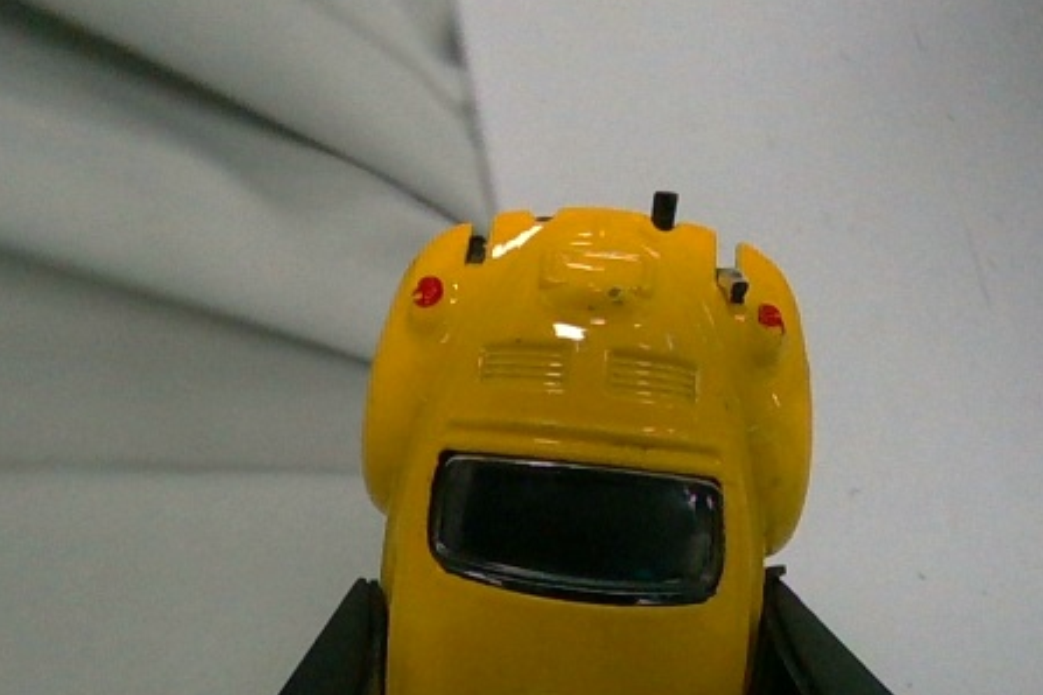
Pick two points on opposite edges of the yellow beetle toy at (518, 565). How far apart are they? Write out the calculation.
True size: about 3.5 cm
Edge pixels: (383, 565), (761, 565)
Size in pixels = 761 - 383 = 378 px
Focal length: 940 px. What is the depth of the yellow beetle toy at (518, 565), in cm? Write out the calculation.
Distance = focal length * true size / size in pixels = 940 * 3.5 / 378 = 8.7 cm
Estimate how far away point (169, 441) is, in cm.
22.2
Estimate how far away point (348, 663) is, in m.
0.080
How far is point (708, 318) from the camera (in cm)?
8.8
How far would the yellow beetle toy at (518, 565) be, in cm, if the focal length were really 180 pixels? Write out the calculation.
Distance = focal length * true size / size in pixels = 180 * 3.5 / 378 = 1.7 cm
